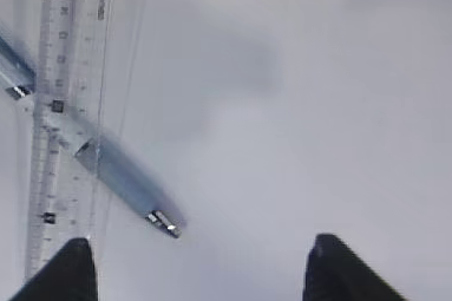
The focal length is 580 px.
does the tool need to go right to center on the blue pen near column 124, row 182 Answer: No.
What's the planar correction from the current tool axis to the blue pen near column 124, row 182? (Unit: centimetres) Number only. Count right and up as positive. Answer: [-2.8, -4.8]
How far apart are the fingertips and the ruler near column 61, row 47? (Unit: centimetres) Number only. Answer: 15.5
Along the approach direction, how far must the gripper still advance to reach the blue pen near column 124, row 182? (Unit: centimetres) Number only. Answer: 11.4
